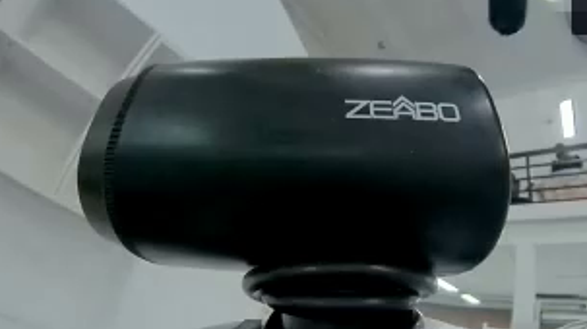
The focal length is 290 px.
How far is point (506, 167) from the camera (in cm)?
8.3
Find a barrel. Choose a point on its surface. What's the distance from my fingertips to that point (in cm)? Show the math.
Where the fingertips would meet: at (332, 313), depth ≈ 11.0 cm
Barrel: at (299, 167), depth ≈ 8.3 cm
Ahead = object depth - fingertip depth = 8.3 - 11.0 = -2.7 cm
Right of the fingertips ≈ -1.2 cm
Down from the fingertips ≈ -5.7 cm
Distance = √(ahead² + right² + down²) = √((-2.7)² + (-1.2)² + (-5.7)²) = 6.4 cm
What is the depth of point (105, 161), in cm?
8.7
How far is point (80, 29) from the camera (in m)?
0.828
